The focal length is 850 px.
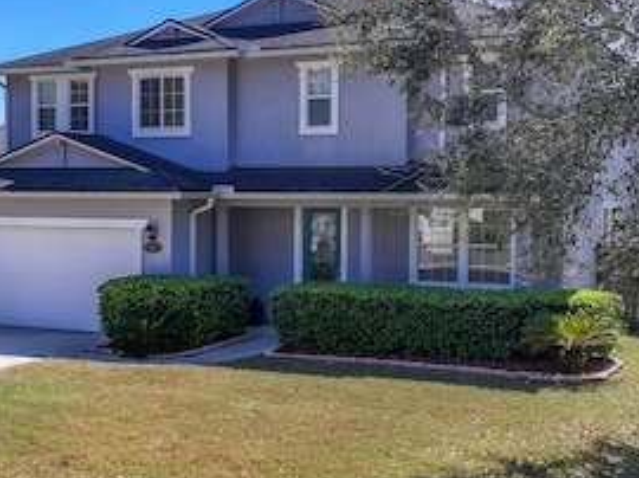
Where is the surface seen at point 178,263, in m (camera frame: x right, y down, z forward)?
(-2.56, 0.46, 15.27)

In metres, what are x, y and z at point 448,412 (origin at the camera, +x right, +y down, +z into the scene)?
(1.46, 1.99, 9.72)

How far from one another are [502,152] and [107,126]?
12387 millimetres

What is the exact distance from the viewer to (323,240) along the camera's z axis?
650 inches

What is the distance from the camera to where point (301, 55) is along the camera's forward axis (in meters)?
16.4

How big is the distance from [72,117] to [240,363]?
8.62 meters

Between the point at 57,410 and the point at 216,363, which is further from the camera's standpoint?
the point at 216,363

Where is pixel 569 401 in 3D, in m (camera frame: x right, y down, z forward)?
(3.07, 2.01, 10.62)

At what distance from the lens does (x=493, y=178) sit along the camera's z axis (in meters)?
7.84

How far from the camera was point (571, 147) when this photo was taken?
6.84m

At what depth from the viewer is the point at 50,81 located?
61.8ft

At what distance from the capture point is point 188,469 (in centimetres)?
721

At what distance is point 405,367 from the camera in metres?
12.6

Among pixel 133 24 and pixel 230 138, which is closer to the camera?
pixel 230 138

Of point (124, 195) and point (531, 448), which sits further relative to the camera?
point (124, 195)

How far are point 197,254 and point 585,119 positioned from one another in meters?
10.1

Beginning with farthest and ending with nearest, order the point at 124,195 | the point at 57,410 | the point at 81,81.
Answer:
the point at 81,81 → the point at 124,195 → the point at 57,410

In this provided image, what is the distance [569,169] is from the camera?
683 cm

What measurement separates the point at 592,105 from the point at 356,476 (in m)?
3.58

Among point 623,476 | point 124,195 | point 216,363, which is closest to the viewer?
point 623,476

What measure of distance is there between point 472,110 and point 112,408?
504cm

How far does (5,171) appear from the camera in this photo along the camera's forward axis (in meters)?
17.4

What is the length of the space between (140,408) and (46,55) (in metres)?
12.5
